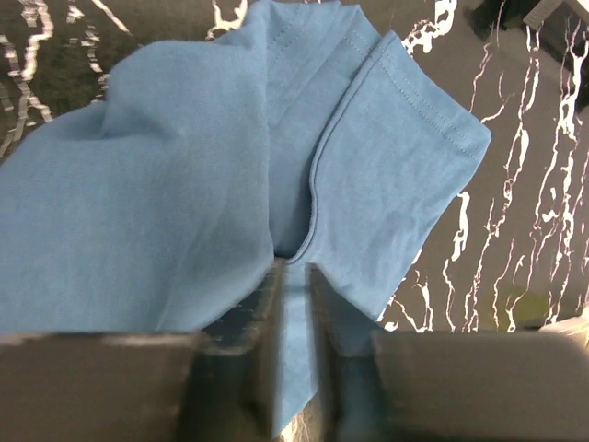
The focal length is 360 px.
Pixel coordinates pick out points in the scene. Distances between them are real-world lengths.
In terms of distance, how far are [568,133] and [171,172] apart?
1.081ft

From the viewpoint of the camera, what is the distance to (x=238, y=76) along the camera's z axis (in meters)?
0.141

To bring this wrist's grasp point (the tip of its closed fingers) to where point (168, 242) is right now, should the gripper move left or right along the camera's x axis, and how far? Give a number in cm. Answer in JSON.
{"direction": "left", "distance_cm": 4.5}

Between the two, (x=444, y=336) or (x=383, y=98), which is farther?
(x=383, y=98)

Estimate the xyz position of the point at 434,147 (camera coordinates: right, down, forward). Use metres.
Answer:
(0.087, -0.049, 0.229)

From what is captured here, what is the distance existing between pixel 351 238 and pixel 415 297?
8.8cm

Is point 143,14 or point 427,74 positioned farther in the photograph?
point 427,74

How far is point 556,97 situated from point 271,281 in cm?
29.5

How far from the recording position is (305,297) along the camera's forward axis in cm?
20.9

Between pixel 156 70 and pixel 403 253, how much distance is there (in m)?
0.182

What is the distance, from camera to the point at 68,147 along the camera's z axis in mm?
114

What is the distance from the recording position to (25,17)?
13.7 centimetres

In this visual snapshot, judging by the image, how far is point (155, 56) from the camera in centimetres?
12.2

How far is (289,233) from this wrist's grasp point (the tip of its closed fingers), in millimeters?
48

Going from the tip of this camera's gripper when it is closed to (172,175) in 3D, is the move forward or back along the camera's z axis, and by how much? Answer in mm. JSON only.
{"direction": "back", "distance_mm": 22}

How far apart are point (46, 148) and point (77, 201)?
0.064ft

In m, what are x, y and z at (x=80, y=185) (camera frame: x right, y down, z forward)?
(-0.068, -0.012, 0.112)

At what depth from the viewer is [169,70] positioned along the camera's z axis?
0.124 metres

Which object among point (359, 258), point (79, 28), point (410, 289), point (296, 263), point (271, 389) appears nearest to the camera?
point (271, 389)

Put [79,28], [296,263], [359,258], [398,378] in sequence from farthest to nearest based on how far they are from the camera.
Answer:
1. [359,258]
2. [296,263]
3. [79,28]
4. [398,378]

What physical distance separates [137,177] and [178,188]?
0.014 metres

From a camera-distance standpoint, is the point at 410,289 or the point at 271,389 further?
the point at 410,289

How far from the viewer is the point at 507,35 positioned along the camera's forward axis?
246mm

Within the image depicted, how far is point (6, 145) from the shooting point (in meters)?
0.143

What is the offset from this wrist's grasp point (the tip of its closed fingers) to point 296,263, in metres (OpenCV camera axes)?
(0.001, 0.001, 0.044)

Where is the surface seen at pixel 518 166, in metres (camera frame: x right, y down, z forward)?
(0.174, -0.046, 0.282)

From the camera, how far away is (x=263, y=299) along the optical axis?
10.2 cm
